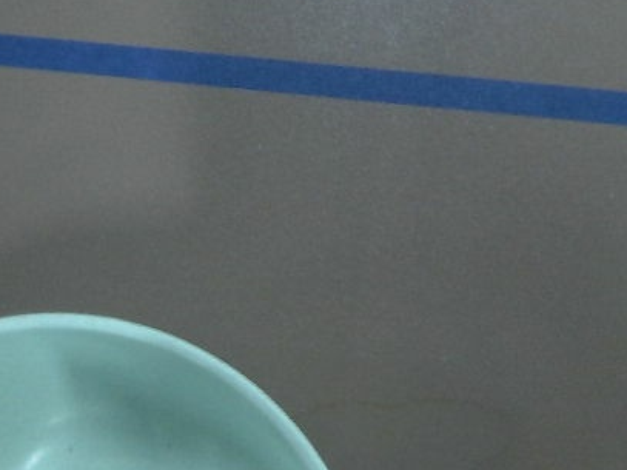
depth at the point at <447, 91> ... 8.3in
the point at <429, 105> observed depth ... 8.3in
camera range to the point at <576, 352> ... 8.0in
the point at <552, 211> depth ... 8.1in
the point at <447, 91>–the point at <569, 469> distance ... 4.4in
